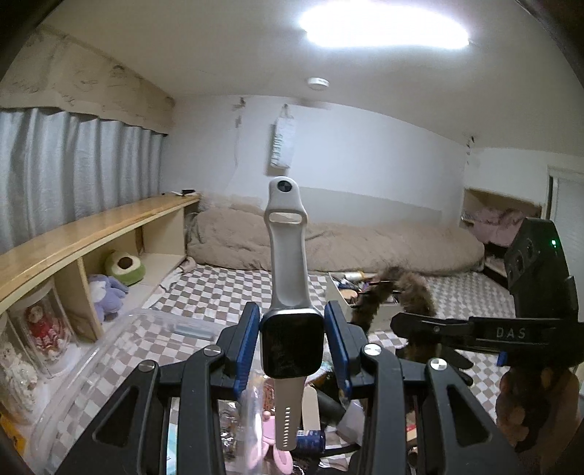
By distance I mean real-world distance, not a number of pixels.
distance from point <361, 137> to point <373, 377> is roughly 57 in
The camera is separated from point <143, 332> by 21 in.
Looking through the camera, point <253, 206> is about 47 in away.
